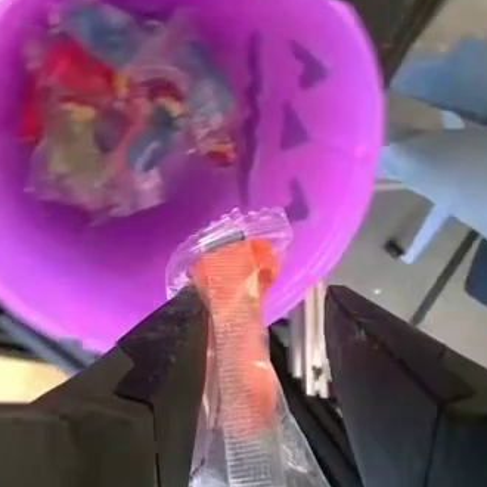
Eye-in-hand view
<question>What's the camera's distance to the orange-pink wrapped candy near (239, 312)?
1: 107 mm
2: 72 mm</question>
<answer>1</answer>
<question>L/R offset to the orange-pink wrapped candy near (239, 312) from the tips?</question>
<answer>left by 7 mm</answer>
